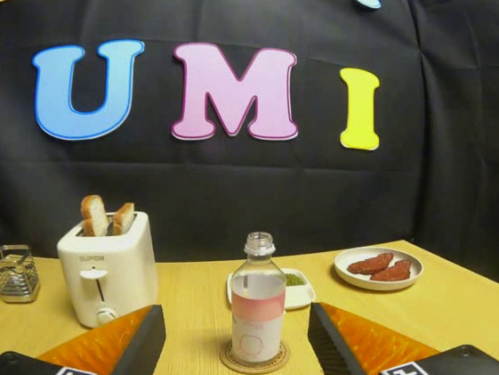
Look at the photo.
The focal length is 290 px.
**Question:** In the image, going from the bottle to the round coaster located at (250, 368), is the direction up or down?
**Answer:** Down.

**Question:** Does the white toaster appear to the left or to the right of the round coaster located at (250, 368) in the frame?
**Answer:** Left.

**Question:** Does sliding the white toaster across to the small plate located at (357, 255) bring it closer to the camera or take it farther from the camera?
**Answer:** Farther.

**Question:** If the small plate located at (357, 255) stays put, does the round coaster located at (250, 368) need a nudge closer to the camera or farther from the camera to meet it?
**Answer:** Farther.

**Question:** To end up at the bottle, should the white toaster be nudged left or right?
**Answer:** Right.

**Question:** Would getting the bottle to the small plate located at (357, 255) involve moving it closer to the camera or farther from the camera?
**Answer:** Farther.

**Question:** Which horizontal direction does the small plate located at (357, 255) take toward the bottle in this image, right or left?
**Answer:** Left.

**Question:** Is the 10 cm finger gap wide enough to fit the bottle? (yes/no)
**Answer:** Yes.

